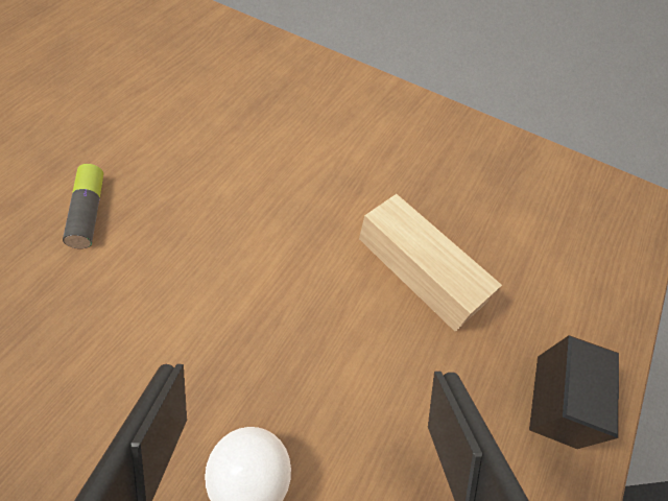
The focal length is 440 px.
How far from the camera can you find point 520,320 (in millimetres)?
304

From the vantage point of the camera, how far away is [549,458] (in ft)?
0.847

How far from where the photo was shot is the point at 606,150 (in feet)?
5.844

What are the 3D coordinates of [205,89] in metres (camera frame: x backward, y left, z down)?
(-0.403, 0.120, -0.150)

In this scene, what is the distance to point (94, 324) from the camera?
275 mm

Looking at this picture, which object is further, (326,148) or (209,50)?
(209,50)

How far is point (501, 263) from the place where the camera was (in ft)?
1.073

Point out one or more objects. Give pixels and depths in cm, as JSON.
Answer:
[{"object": "ball", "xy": [248, 467], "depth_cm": 20.2}, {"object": "block", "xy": [427, 261], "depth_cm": 28.8}, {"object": "battery", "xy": [84, 207], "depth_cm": 30.1}]

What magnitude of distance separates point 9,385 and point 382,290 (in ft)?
0.780

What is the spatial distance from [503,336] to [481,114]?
0.717 feet

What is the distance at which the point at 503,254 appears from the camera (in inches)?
13.06

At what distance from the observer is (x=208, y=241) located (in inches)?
12.41

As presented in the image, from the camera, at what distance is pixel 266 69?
425mm

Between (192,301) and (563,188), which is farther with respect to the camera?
(563,188)

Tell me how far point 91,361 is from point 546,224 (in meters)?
0.337

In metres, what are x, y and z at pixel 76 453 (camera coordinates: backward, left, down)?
(-0.235, 0.142, 0.112)

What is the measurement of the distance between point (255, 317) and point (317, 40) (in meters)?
2.018

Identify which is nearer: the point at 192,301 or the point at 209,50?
the point at 192,301
